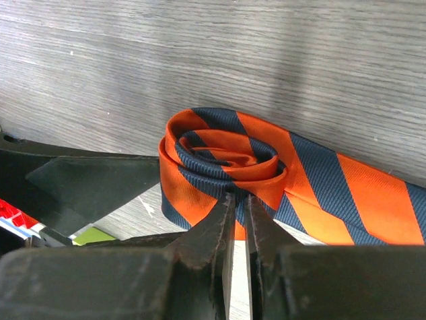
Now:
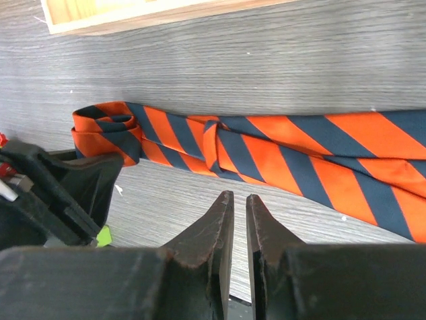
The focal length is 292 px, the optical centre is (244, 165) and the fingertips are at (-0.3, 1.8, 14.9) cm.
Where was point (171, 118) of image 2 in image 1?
[297, 142]
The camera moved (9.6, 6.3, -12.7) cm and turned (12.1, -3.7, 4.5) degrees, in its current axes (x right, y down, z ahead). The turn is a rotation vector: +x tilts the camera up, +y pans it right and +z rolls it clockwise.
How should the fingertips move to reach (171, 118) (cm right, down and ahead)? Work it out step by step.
Match in image 1: (297, 142)
Lens distortion: small
Without the rotation = (297, 142) rotated by (-12.1, 3.7, -4.5) degrees = (317, 199)
Parallax in x = 317 - 171 = 146 px
Pixels from centre = 317 - 244 = 73 px
Depth = (focal length · move right - pixels from centre · move ahead) / parallax = (292 · 9.6 - 73 · (-12.7)) / 146 = (2803.2 - (-927.1)) / 146 = 3730.3 / 146 = 25.6 cm
Right of the camera = (x - centre x) · depth / focal length = (171 - 244) · 25.6 / 292 = -6.4 cm
Down from the camera = (y - centre y) · depth / focal length = (118 - 165) · 25.6 / 292 = -4.1 cm
From the fingertips = (right, down, depth) - fingertips = (-6.4, -4.1, 25.6) - (-0.3, 1.8, 14.9) = (-6.1, -5.9, 10.7) cm
Would closing now pinch that exact spot? no
